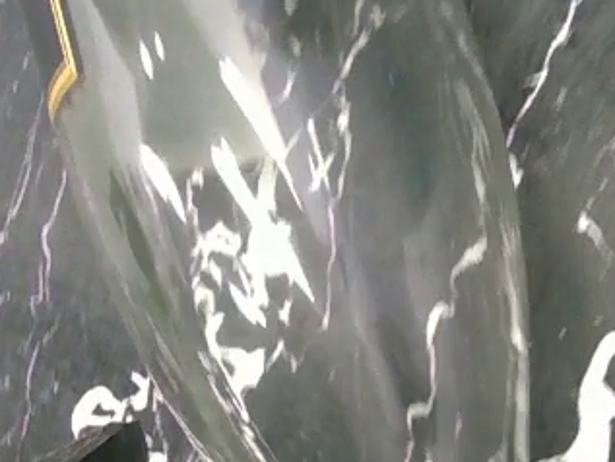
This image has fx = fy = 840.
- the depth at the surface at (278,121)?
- Around 21.8 cm.
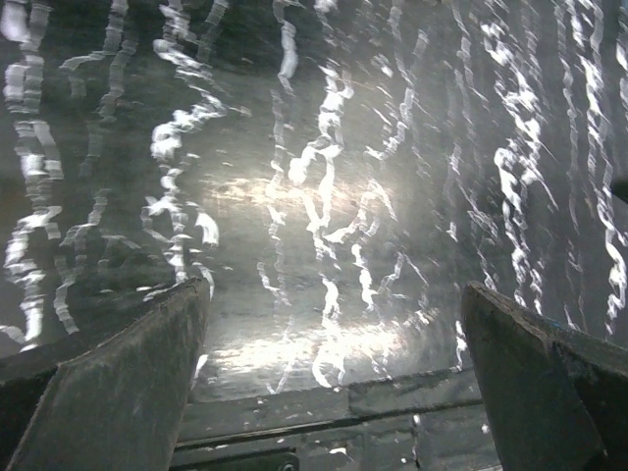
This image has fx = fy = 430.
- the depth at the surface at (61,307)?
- Around 30.8 cm.
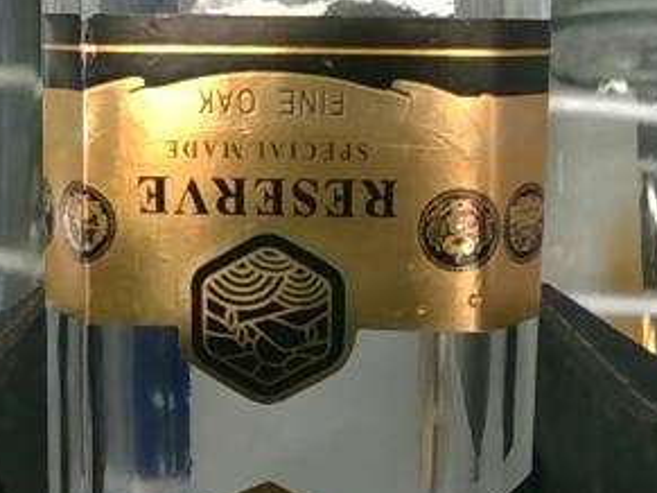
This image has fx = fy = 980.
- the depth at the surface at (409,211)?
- Around 10.1 cm.
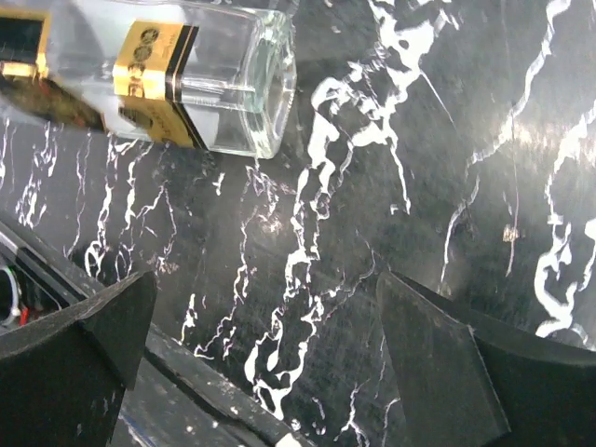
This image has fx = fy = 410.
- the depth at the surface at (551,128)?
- Around 18.7 cm.
